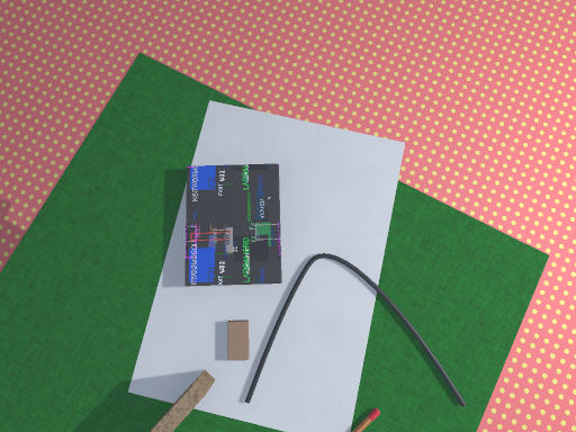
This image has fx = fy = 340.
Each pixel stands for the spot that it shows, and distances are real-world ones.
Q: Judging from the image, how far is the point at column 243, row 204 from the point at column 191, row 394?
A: Approximately 24.4 cm.
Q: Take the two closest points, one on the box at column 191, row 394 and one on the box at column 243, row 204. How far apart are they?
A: Approximately 11.2 cm.
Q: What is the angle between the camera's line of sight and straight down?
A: Approximately 8°.
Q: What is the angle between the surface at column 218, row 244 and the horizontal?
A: Approximately 0°.
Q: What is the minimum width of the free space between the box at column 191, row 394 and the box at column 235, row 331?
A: Approximately 3.2 cm.
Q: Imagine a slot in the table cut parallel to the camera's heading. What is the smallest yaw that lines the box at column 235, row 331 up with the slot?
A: Approximately 1°.
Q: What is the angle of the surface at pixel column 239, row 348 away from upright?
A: Approximately 90°.
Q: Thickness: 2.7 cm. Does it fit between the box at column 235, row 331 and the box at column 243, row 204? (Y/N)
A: Y.
